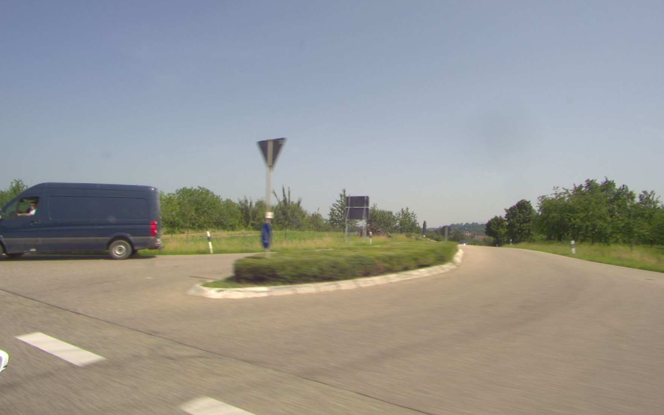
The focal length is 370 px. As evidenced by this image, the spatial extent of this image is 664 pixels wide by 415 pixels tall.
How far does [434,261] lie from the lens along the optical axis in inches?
436

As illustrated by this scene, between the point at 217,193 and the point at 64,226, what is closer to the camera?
the point at 64,226

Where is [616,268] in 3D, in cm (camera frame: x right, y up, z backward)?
(1184, -245, -1526)

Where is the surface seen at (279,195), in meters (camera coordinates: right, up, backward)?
(-4.82, 1.04, -33.80)

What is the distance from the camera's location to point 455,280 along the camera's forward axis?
368 inches

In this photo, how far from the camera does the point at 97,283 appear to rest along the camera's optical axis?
7832 mm

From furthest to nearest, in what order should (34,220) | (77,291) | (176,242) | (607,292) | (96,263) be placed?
1. (176,242)
2. (34,220)
3. (96,263)
4. (607,292)
5. (77,291)

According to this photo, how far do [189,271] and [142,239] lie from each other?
4.67m

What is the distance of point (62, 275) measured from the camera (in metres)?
8.63

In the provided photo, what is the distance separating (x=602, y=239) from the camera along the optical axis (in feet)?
130

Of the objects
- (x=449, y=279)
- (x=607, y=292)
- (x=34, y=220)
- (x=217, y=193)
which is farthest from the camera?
(x=217, y=193)

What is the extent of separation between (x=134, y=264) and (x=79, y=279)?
2615 millimetres

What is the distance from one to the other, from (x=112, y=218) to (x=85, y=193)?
117 centimetres

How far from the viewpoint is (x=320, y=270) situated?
8081 mm

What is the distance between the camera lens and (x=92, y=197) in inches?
509

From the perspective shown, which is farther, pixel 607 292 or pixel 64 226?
pixel 64 226

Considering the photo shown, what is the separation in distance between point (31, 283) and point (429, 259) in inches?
374

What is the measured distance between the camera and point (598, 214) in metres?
45.7

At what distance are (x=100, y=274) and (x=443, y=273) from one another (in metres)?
8.92

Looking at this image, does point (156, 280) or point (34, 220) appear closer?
point (156, 280)

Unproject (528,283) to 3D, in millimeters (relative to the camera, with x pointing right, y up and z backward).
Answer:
(4832, -1792, -9008)

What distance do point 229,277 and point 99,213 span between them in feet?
25.2

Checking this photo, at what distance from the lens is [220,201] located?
244 ft
